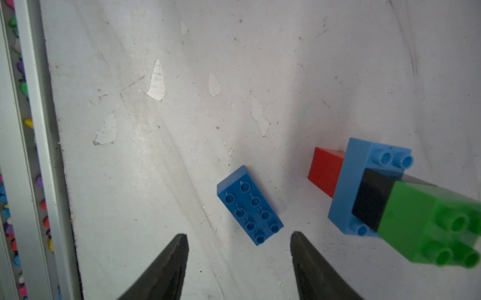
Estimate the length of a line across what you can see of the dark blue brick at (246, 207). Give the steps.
Real size ≈ 3.1 cm
Edges: (234, 217), (263, 196)
Size in the image = √((263 - 234)² + (217 - 196)²) = 36 px
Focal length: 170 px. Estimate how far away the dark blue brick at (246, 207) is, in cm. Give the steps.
Depth = focal length × real size / size in the image = 170 × 3.1 / 36 = 14.6 cm
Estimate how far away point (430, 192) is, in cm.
8.1
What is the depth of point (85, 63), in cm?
13.1
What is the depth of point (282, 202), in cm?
17.6
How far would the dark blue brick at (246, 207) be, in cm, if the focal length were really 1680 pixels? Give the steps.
Depth = focal length × real size / size in the image = 1680 × 3.1 / 36 = 144.7 cm
